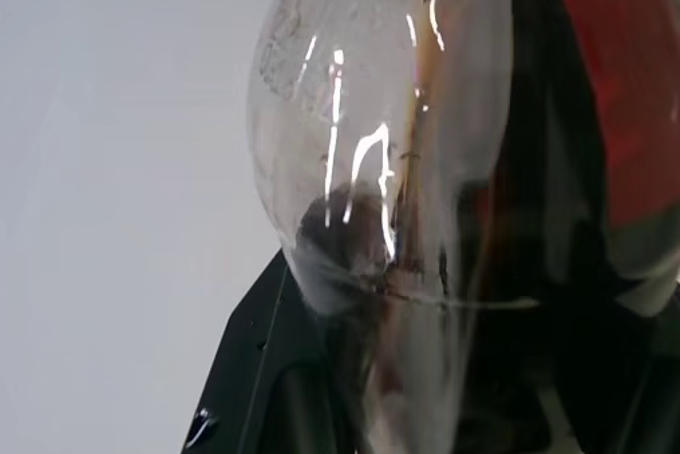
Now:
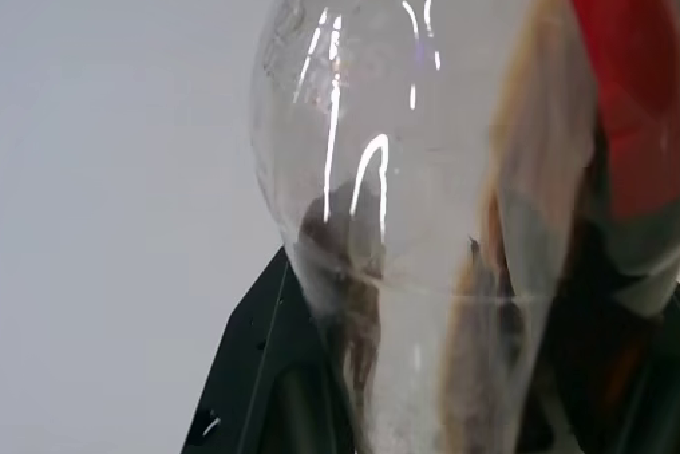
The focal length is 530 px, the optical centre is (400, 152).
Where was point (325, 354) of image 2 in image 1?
on the gripper
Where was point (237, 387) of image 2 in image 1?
on the gripper
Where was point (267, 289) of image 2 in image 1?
on the gripper
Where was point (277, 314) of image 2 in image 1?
on the gripper
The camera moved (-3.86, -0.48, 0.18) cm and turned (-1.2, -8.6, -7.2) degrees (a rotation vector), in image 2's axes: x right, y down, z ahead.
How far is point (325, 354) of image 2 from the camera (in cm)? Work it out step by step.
In image 1: it moves with the camera, so can't triangulate
Estimated depth ≈ 6.5 cm
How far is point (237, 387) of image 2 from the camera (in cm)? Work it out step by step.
In image 1: it moves with the camera, so can't triangulate
Estimated depth ≈ 6.1 cm
